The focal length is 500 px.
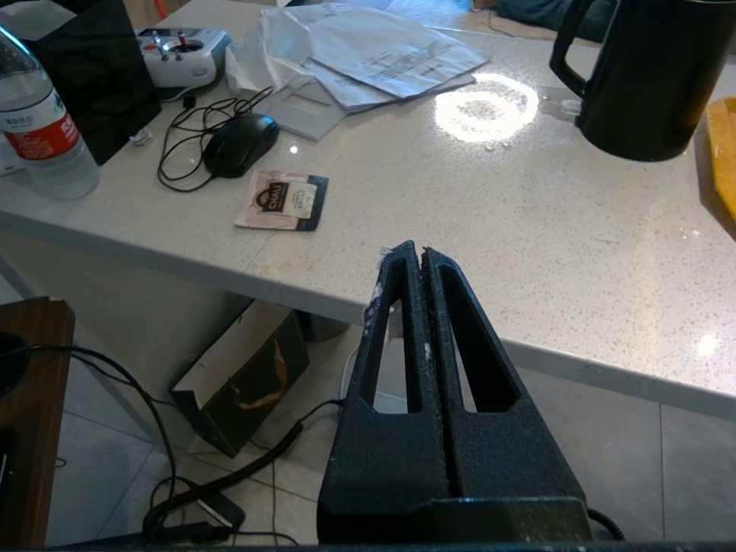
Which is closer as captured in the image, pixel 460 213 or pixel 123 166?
pixel 460 213

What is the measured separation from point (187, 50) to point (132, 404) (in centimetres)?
68.2

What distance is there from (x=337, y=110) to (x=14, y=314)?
1.495 feet

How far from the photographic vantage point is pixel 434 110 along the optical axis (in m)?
0.68

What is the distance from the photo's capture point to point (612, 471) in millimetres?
1147

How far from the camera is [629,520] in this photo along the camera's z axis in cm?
108.5

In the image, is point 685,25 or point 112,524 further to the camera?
point 112,524

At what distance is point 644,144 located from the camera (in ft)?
1.94

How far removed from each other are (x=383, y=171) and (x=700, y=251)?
1.151 ft

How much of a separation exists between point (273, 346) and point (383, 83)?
0.66 meters

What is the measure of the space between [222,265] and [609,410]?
109.9 cm

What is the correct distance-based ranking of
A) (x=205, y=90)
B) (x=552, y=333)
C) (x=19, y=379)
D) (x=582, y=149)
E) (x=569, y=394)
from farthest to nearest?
1. (x=569, y=394)
2. (x=205, y=90)
3. (x=582, y=149)
4. (x=19, y=379)
5. (x=552, y=333)

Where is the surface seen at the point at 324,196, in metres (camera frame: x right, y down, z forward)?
(-0.050, -0.091, 0.573)

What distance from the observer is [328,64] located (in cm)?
76.1

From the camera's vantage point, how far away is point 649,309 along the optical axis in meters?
0.46

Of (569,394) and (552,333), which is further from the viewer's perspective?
(569,394)

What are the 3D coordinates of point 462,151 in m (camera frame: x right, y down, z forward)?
(0.118, -0.155, 0.623)

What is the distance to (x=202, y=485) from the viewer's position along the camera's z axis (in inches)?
44.74

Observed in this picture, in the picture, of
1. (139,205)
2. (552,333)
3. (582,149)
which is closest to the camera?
(552,333)

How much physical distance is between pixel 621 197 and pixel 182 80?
1.900 feet

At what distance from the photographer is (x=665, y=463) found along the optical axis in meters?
1.15

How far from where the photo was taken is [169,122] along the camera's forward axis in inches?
26.32

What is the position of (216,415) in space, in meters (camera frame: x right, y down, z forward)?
(-0.332, 0.306, 1.089)
